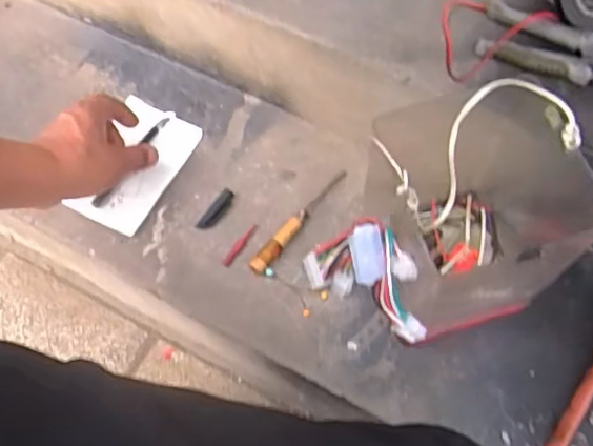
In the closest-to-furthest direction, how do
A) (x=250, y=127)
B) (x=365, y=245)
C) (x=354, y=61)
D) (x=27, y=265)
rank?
(x=365, y=245), (x=354, y=61), (x=250, y=127), (x=27, y=265)

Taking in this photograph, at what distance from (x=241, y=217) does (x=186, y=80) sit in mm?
193

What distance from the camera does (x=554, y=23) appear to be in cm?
53.7

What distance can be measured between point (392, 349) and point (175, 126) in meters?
0.345

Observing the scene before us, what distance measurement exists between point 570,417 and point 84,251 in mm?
492

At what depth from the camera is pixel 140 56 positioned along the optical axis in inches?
28.71

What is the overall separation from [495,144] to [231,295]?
0.291 metres

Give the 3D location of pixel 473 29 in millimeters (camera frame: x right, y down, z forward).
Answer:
(163, -178, 558)

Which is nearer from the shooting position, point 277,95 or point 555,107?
point 555,107

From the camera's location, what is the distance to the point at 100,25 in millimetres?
743

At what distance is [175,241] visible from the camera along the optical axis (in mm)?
632

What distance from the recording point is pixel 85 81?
0.710 meters

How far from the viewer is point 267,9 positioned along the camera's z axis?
58.8 centimetres

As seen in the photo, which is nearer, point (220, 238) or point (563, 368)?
point (563, 368)

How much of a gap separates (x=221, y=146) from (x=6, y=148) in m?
0.244

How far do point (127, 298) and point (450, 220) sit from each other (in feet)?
1.308

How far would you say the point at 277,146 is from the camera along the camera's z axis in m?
0.672

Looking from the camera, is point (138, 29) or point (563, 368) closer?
point (563, 368)

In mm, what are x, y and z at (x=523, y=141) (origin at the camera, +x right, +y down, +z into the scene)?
(201, -72, 536)

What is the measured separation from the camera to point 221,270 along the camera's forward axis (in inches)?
24.23

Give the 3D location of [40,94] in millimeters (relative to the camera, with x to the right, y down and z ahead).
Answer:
(-302, -152, 713)

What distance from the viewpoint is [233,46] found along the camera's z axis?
0.647 m

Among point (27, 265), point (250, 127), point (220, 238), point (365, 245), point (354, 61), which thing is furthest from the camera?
point (27, 265)
